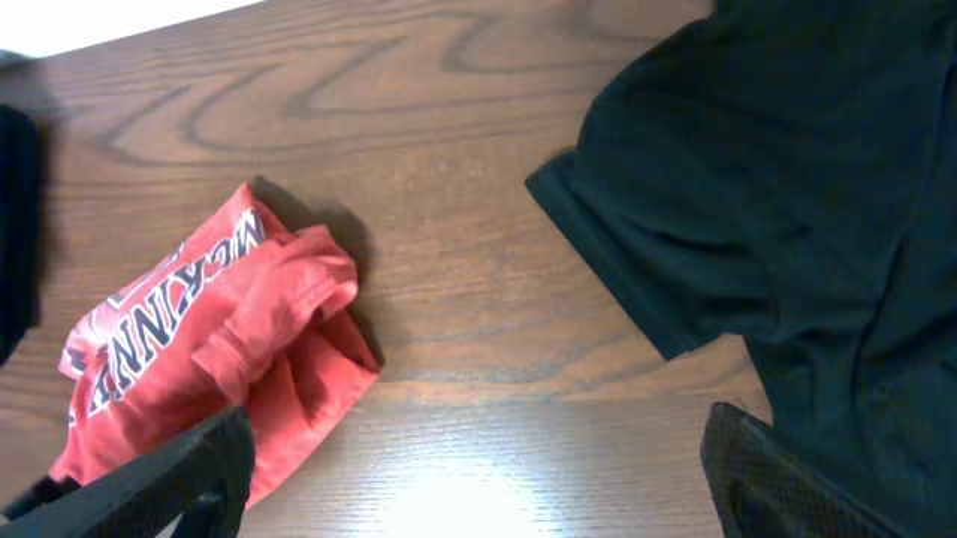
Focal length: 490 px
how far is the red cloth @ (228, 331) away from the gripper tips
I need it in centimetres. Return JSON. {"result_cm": 25.6}
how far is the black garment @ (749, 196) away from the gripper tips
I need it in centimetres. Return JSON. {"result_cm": 27.7}
